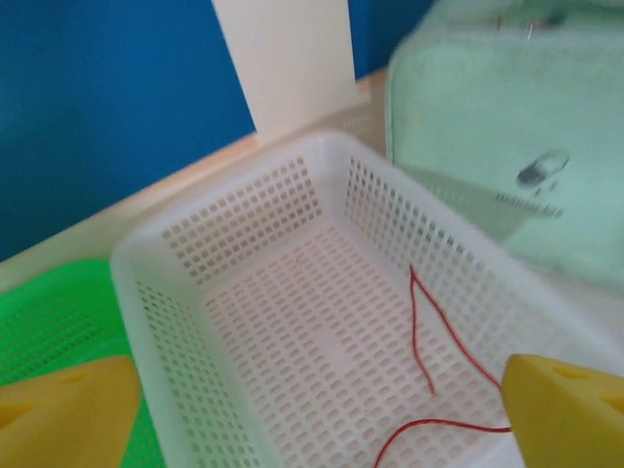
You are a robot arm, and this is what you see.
Distance between end-effector fingertips and the white basket at (196, 223)? A rough figure will do. Approximately 32 centimeters
